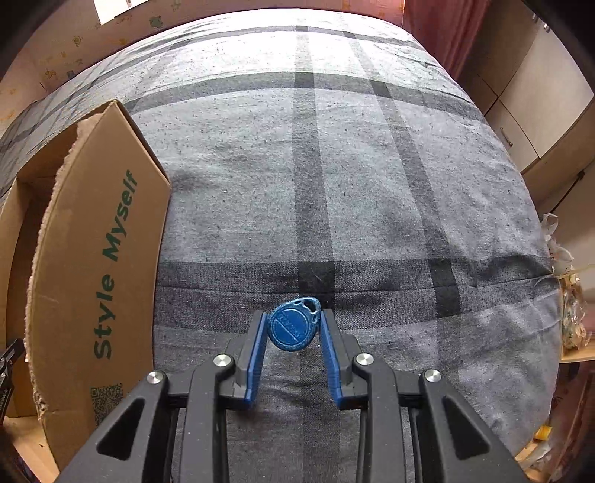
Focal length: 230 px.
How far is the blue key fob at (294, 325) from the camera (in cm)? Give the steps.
Physical size ~ 2.8 cm
Opposite edges: (294, 299), (294, 351)
Apparent size = 351 - 299 = 52 px
Depth = focal length * physical size / apparent size = 230 * 2.8 / 52 = 12.4 cm
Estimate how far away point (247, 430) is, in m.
0.135
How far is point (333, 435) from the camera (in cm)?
13.4
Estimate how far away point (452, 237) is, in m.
0.182
